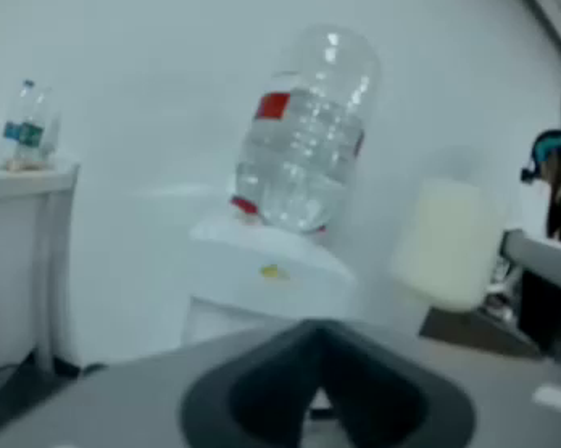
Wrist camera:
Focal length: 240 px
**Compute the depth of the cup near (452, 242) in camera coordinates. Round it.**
14 cm

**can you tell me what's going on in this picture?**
it's a blurry, tilted view over a grey surface with a dark gripper at the bottom, a pale cup-shaped object on the right, and large clear bottles sitting on a white stand against a pale wall.

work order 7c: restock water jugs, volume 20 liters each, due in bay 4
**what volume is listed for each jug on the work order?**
20 liters each

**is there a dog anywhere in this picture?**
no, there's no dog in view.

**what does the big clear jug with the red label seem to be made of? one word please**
plastic

